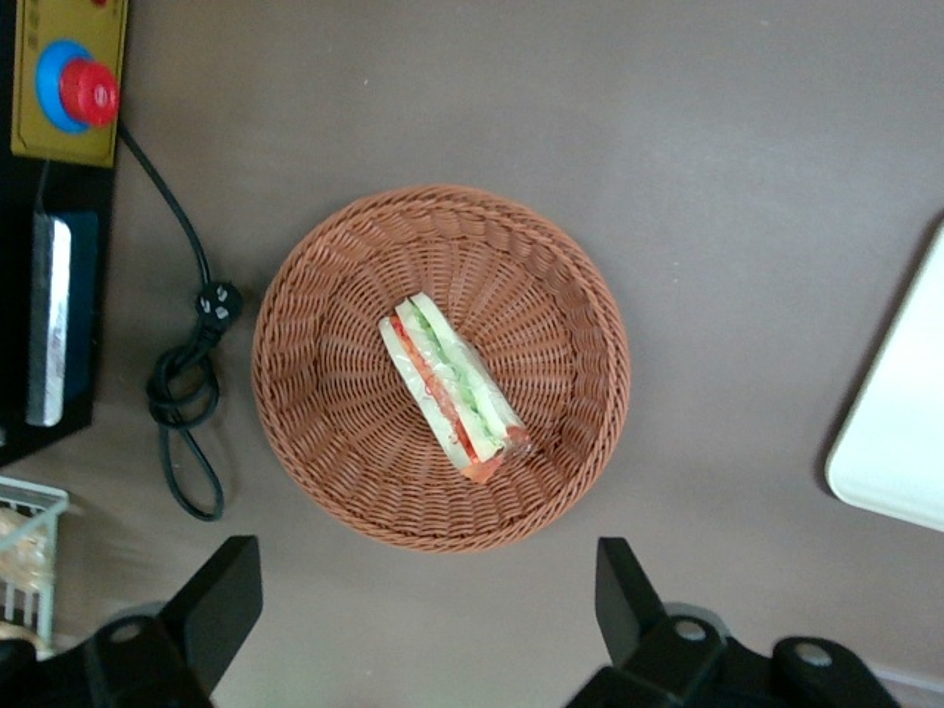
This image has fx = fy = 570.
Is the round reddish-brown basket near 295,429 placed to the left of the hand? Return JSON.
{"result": true}

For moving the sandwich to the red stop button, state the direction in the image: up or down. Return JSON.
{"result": "up"}

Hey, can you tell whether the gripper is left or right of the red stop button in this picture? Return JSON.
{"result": "right"}

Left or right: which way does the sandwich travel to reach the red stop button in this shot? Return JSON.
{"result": "left"}

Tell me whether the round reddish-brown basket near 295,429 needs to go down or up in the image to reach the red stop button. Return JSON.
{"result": "up"}

